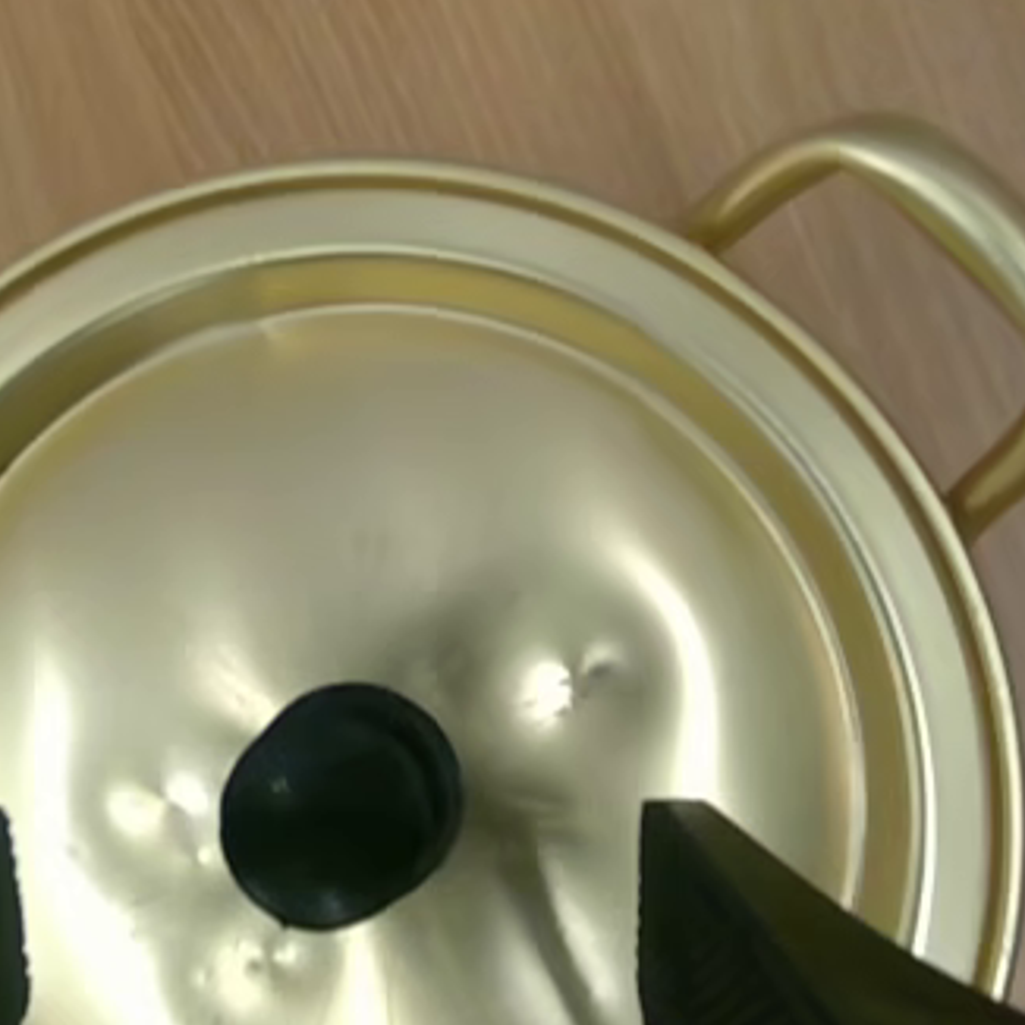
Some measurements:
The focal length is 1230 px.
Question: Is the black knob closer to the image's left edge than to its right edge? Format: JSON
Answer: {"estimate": "yes"}

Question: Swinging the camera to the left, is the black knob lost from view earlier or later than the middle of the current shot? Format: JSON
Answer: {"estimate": "later"}

